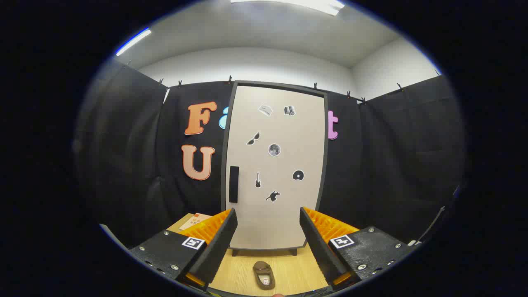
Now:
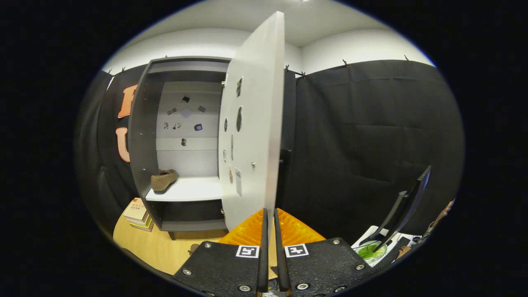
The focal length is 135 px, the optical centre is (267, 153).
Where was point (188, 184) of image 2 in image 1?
hidden
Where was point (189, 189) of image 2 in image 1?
hidden
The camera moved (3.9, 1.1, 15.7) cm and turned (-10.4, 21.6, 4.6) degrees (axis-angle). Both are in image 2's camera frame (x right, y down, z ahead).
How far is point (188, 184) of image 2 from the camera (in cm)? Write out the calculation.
Match in image 1: hidden, so can't triangulate
Depth by eye ≈ 54.4 cm
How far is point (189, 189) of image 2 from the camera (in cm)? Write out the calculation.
Match in image 1: hidden, so can't triangulate
Depth by eye ≈ 49.5 cm
